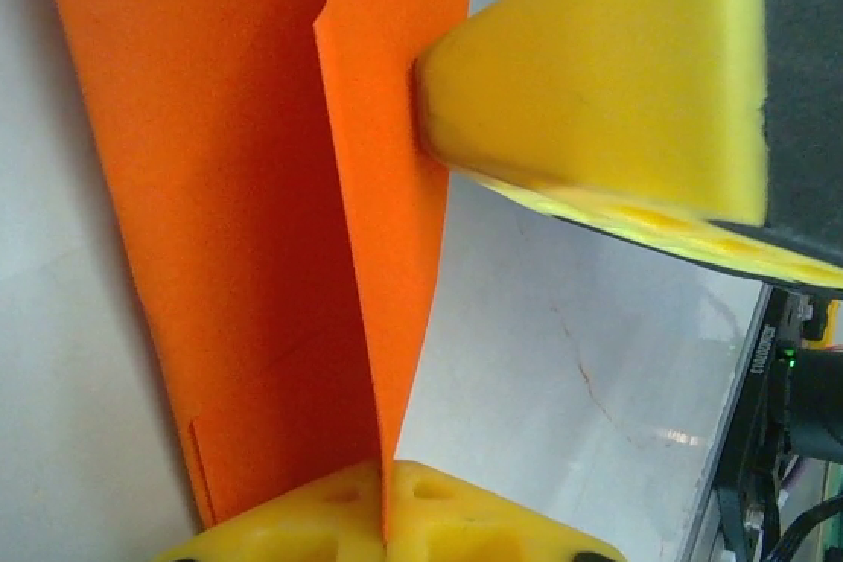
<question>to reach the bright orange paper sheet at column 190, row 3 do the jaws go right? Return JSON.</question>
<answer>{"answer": false}</answer>
